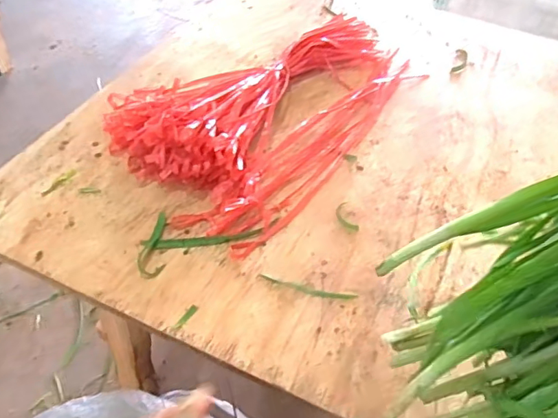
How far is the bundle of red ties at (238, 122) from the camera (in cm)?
53.7
